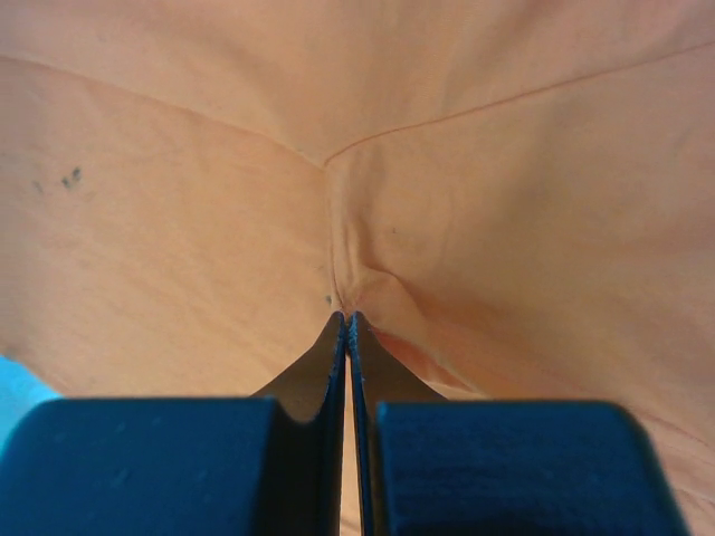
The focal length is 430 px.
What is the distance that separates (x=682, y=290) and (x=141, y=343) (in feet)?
0.793

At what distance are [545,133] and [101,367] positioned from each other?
0.857 ft

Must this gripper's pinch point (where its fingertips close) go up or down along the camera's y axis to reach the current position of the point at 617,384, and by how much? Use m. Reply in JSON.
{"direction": "down", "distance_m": 0.020}

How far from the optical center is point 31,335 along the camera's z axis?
271mm

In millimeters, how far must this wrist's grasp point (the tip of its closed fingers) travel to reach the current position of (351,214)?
42

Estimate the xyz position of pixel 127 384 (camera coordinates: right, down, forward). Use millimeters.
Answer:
(-130, 69, 249)

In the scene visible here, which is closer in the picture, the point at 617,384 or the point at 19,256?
the point at 617,384

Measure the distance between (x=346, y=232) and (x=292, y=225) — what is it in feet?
0.083

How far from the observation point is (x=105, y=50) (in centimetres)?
18.4

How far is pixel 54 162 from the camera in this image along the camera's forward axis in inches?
8.59

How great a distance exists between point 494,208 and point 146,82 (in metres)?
0.151

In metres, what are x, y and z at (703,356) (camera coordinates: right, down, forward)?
(0.111, 0.029, 0.136)

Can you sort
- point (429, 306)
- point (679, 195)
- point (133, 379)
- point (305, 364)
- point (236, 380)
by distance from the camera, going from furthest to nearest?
point (133, 379)
point (236, 380)
point (429, 306)
point (679, 195)
point (305, 364)

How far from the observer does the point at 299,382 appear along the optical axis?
8.6cm

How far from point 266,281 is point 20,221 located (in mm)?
162

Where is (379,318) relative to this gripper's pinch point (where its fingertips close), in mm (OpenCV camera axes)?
(11, 0, 18)

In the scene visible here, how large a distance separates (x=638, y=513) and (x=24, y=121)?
0.281m

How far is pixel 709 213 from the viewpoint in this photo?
126 mm

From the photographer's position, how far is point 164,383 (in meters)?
0.236

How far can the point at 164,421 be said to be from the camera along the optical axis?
3.3cm

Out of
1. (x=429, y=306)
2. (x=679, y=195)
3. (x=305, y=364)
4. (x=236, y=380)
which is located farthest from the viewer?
(x=236, y=380)

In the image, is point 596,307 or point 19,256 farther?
point 19,256

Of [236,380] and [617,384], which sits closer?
[617,384]

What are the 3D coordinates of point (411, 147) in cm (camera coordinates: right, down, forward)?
(2.0, -4.1, 14.8)

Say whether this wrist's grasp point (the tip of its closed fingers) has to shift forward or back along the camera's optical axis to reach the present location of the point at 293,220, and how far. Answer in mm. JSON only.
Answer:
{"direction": "forward", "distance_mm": 28}

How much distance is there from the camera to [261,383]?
20.9cm

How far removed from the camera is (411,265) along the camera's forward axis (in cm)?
16.1
